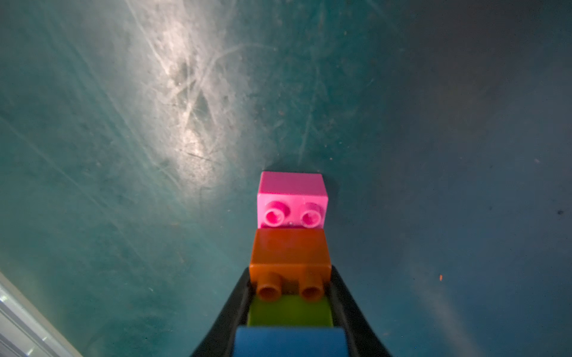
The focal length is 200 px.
**Would a 2 centimeters slot accommodate the pink brick at (293, 197) widthwise?**
no

**Distance, the dark blue brick at (289, 341) to the green table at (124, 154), in cm? Tell me briefly.**
Close to 10.6 centimeters.

**Please compare the orange brick at (289, 253) and the dark blue brick at (289, 341) and say which is nearer to the camera. Tell me briefly.**
That would be the dark blue brick.

**What's the depth to the green table, in cm? Tell me briefly.**
10.0 centimeters from the camera.

